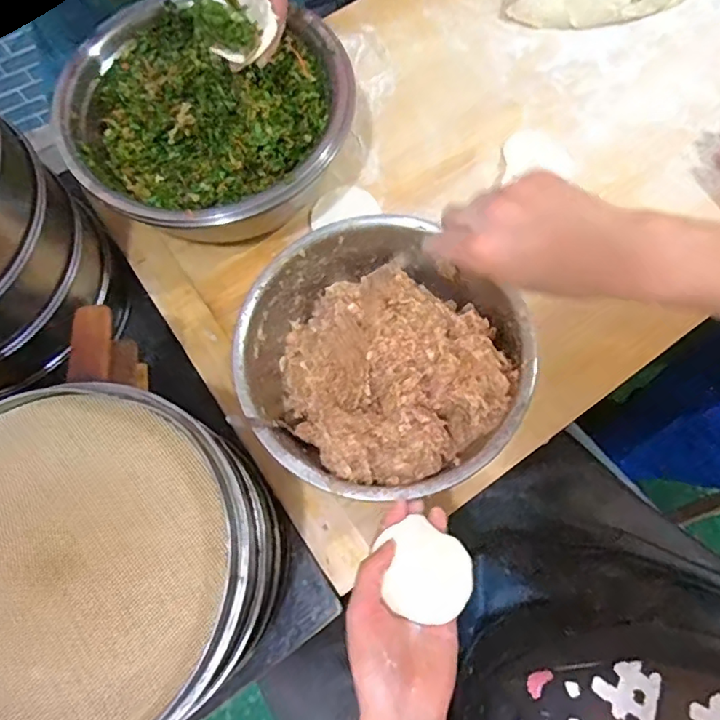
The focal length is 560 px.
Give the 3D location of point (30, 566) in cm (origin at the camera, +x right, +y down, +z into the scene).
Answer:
(-22.9, 14.4, 39.7)

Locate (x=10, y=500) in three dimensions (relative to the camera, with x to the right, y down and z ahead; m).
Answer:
(-0.255, 0.102, 0.417)

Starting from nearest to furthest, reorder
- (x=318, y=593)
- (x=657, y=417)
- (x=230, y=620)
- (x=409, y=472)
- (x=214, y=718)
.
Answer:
1. (x=230, y=620)
2. (x=409, y=472)
3. (x=318, y=593)
4. (x=657, y=417)
5. (x=214, y=718)

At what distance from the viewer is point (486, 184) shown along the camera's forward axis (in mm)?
648

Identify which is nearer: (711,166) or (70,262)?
(70,262)

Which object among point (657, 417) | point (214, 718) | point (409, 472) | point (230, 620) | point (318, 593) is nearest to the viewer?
point (230, 620)

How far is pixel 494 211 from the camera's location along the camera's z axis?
0.335 metres

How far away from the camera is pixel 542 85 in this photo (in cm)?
69.1

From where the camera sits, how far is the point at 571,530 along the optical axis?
0.537 m

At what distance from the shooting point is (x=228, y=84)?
0.598 metres

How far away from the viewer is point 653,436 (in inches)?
30.61

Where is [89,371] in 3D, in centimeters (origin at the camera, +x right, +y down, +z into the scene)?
(-20.8, 0.9, 43.4)

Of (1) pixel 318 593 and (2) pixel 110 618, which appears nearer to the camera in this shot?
(2) pixel 110 618

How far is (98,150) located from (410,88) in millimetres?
377

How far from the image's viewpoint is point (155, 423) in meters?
0.413

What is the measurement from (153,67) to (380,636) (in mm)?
610

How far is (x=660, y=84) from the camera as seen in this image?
0.695m

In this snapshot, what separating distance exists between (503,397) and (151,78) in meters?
0.510

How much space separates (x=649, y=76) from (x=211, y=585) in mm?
764

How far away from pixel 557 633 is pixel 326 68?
563mm

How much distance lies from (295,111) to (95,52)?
0.212m

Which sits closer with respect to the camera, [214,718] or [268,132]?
[268,132]

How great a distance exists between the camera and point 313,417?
0.536m
